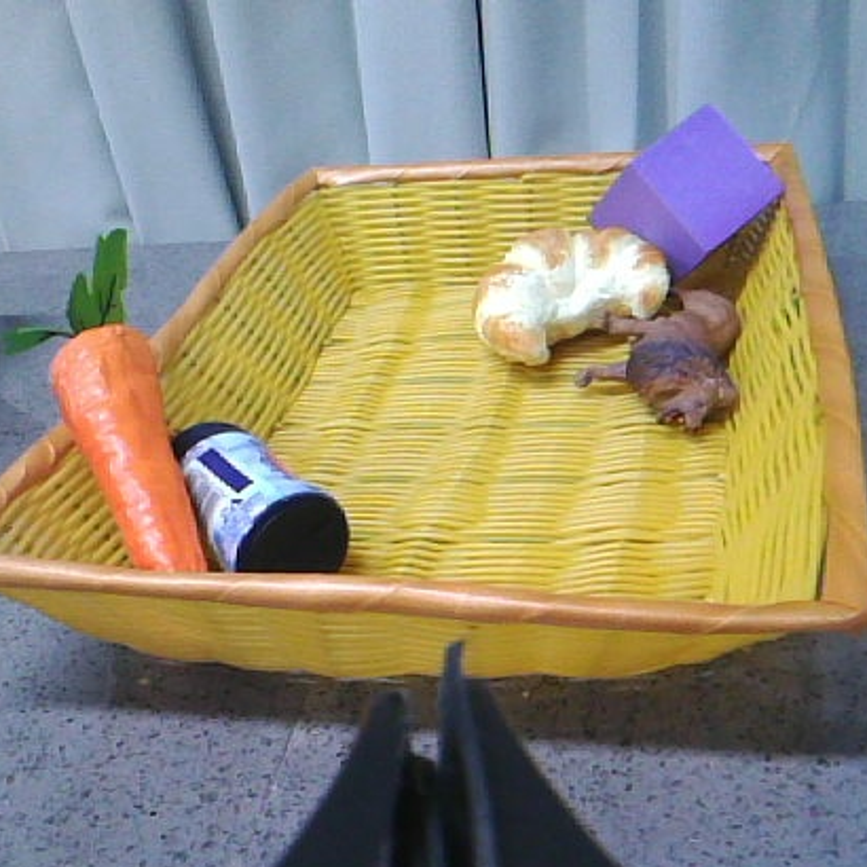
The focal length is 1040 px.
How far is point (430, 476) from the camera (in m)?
0.458
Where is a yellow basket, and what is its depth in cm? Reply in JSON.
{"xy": [536, 523], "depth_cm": 41.9}
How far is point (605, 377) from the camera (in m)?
0.494
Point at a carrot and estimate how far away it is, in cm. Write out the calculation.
Position in the image: (104, 371)
Endpoints: (66, 424), (160, 400)
Apparent size = √((160 - 66)² + (424 - 400)²) = 97 px
Real size ≈ 3.6 cm
Depth = focal length × real size / apparent size = 1040 × 3.6 / 97 = 38.6 cm
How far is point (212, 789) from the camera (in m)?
0.327
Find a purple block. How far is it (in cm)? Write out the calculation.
Position in the image: (686, 195)
Endpoints: (641, 236), (745, 142)
Apparent size = √((745 - 641)² + (236 - 142)²) = 140 px
Real size ≈ 6.7 cm
Depth = focal length × real size / apparent size = 1040 × 6.7 / 140 = 49.8 cm
